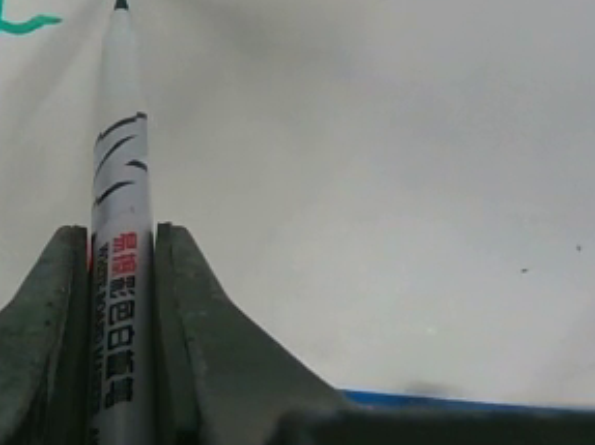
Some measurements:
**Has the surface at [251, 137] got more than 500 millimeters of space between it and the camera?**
Nope

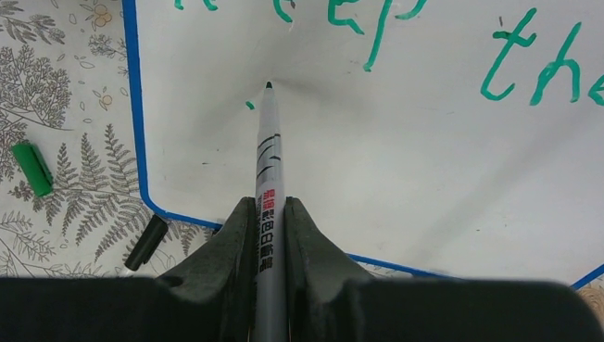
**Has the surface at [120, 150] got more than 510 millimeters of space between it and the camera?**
Nope

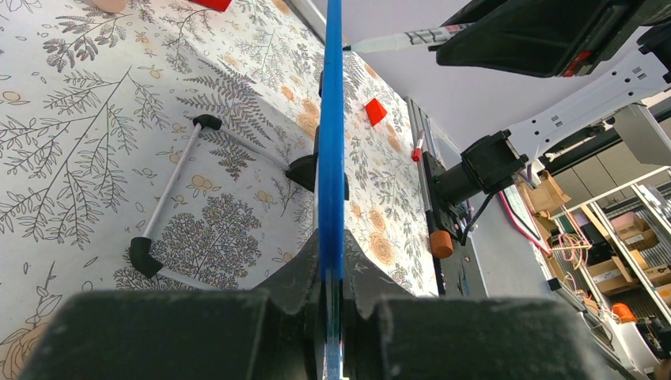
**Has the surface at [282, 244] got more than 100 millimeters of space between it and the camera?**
Yep

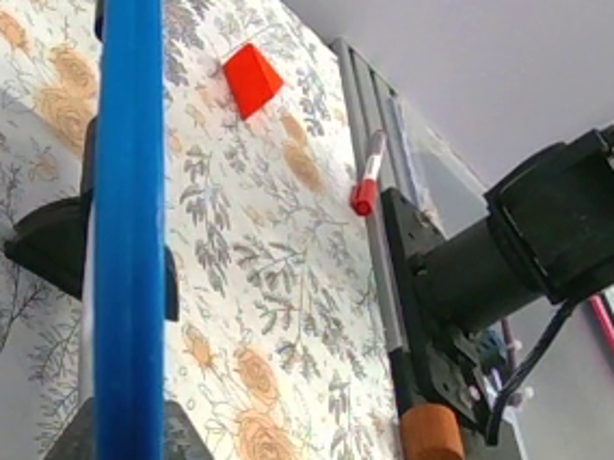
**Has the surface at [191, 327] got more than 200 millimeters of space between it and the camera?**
Yep

